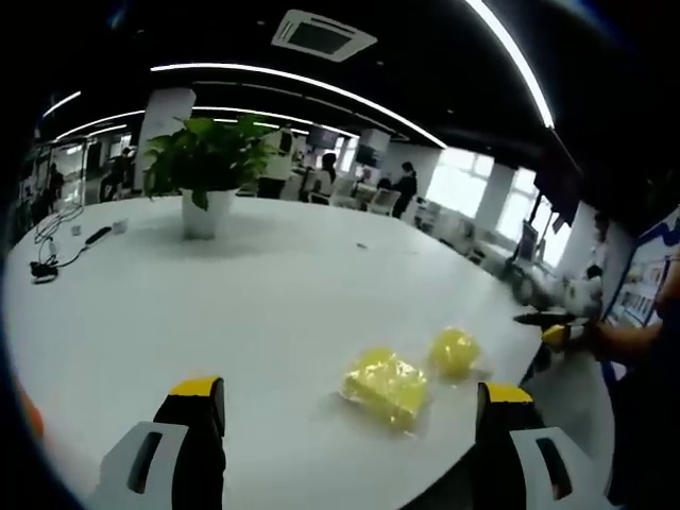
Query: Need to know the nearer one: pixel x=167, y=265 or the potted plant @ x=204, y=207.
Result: Pixel x=167, y=265
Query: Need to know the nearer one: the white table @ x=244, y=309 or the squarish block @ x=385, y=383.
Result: The squarish block
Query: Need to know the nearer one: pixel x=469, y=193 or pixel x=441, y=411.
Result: Pixel x=441, y=411
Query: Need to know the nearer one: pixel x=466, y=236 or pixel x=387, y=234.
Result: Pixel x=387, y=234
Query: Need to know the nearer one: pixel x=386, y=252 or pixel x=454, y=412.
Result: Pixel x=454, y=412
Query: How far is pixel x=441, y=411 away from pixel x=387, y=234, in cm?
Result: Approx. 84.0 cm
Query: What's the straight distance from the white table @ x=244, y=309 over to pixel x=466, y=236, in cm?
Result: Approx. 496.7 cm
